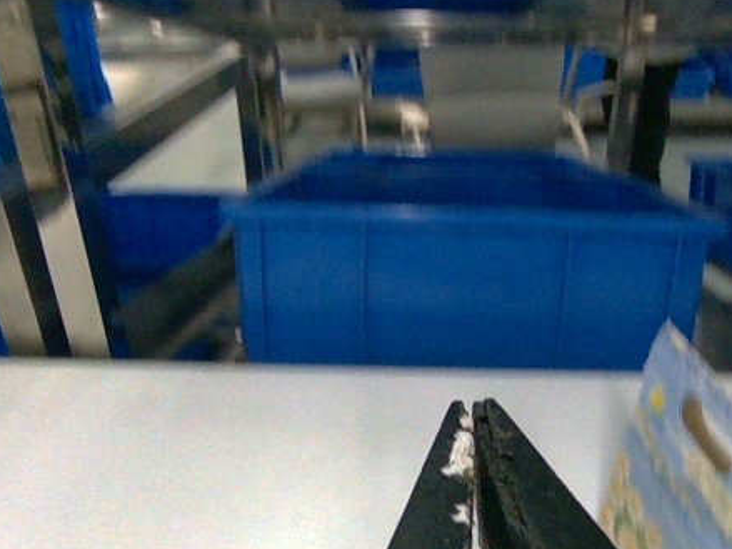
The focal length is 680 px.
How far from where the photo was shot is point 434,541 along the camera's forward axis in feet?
0.231

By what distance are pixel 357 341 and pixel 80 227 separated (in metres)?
0.270

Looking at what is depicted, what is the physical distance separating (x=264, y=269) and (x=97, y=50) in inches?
16.74

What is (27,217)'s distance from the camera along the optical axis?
0.612 m

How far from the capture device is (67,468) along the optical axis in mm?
511

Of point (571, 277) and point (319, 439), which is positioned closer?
point (319, 439)

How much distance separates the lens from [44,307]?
0.641 m

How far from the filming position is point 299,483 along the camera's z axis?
48.5 cm

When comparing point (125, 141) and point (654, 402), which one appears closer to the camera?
point (654, 402)

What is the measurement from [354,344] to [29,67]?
364 mm

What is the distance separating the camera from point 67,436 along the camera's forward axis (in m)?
0.540

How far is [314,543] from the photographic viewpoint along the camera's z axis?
1.430 ft

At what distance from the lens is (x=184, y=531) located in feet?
1.478

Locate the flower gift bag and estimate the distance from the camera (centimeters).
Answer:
(704,511), 31.1 centimeters

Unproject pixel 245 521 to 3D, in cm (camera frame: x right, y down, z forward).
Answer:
(-8.0, 16.6, 45.6)

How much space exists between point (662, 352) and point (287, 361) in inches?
16.09

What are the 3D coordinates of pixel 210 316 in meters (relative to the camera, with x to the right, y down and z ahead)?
(-0.206, 0.055, 0.915)

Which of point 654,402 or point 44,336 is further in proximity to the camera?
point 44,336
